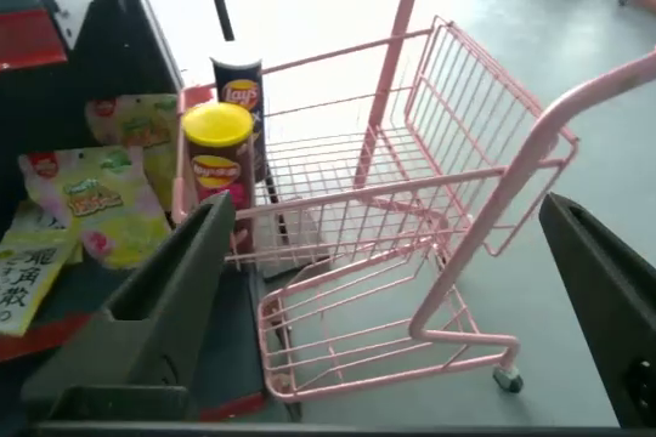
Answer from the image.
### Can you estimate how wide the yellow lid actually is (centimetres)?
Just about 6.7 cm.

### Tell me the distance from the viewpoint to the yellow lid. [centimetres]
It's 40.4 cm away.

